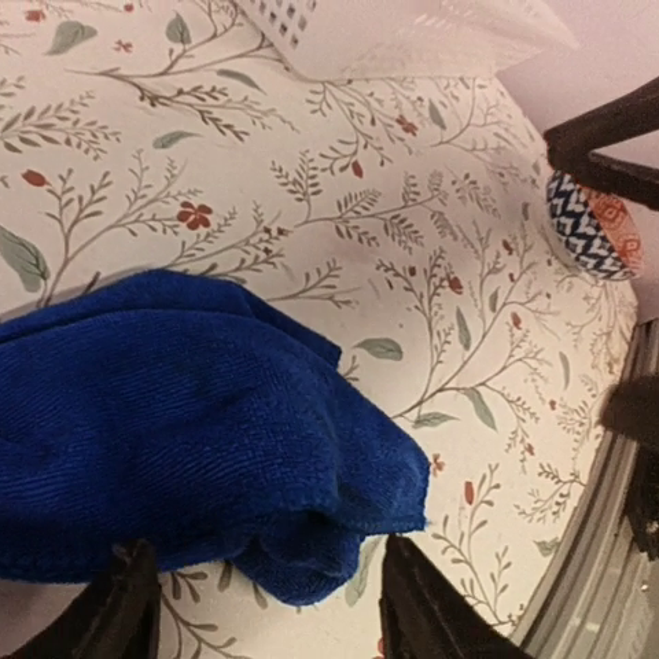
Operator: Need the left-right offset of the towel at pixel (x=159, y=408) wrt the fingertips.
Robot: 26 mm to the left, more or less.
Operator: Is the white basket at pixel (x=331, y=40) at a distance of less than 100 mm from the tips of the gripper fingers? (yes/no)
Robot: no
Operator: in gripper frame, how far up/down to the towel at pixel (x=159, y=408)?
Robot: Move the gripper 21 mm up.
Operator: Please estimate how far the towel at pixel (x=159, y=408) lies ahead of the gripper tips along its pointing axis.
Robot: 27 mm in the pointing direction.
